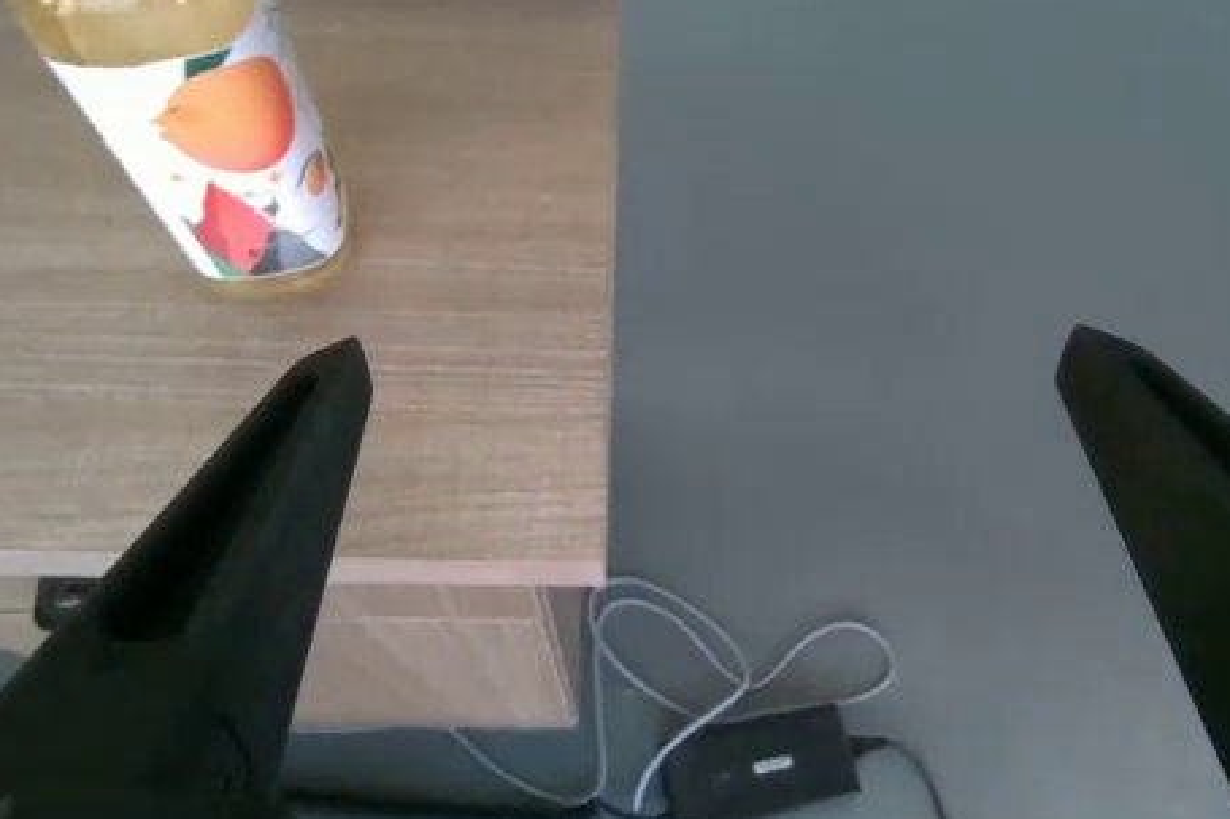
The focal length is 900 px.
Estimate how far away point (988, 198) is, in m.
1.380
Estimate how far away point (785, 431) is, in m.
1.183
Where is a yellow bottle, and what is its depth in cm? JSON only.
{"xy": [141, 4], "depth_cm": 23.3}
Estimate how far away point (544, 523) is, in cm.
31.6
